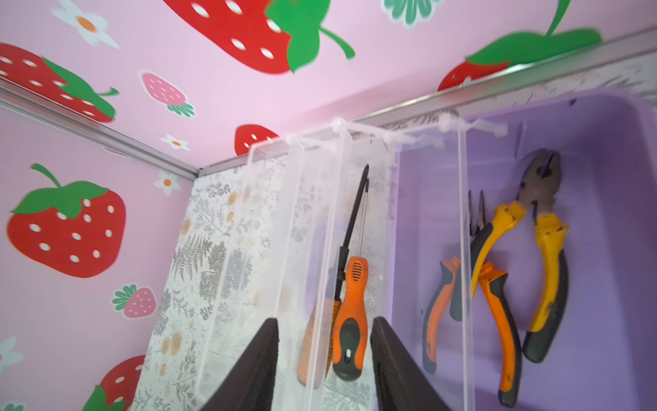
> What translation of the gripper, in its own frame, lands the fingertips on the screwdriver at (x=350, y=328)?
right by 2.0 centimeters, down by 7.2 centimeters, forward by 5.3 centimeters
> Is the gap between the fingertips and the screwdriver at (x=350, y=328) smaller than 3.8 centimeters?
no
